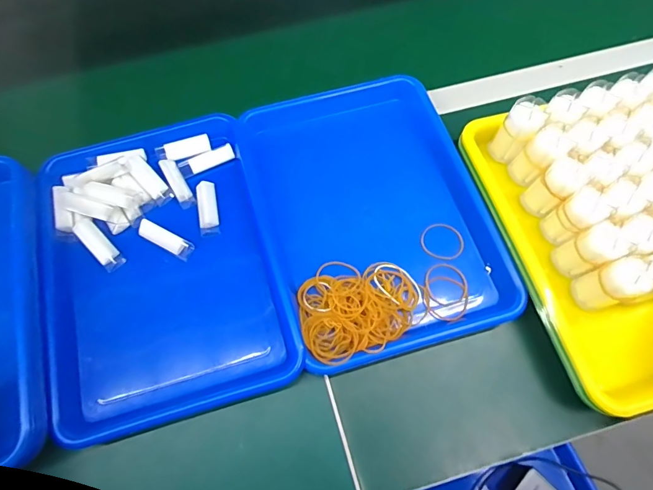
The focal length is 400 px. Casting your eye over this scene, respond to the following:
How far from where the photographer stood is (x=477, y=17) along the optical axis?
2.363ft

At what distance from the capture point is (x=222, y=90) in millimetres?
708

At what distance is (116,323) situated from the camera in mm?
422

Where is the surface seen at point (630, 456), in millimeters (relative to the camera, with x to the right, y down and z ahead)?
(781, 546, 1071)

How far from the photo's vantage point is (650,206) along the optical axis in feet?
1.329

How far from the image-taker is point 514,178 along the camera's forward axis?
0.483m

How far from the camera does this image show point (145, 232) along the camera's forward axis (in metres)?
0.448

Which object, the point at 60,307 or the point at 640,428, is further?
the point at 640,428

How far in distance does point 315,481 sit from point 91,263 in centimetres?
33.4

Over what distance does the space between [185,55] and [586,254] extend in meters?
0.640

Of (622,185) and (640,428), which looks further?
(640,428)

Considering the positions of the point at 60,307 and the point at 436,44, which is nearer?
the point at 60,307

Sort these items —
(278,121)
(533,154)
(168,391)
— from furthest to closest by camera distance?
(278,121) → (533,154) → (168,391)

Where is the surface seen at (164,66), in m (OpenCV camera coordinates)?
(-0.277, -0.303, 0.659)

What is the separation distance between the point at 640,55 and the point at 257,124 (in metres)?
0.568

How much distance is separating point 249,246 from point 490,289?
0.902ft

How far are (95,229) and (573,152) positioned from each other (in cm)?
52.3

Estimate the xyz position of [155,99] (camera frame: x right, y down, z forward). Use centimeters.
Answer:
(-31.6, -26.7, 71.2)

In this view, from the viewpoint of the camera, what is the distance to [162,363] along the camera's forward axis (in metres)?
0.415

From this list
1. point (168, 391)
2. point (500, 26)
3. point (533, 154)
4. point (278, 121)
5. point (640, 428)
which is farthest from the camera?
point (640, 428)

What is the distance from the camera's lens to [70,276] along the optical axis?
1.382 feet

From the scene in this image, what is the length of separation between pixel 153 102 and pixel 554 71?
25.96 inches

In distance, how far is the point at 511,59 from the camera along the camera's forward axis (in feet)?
2.531
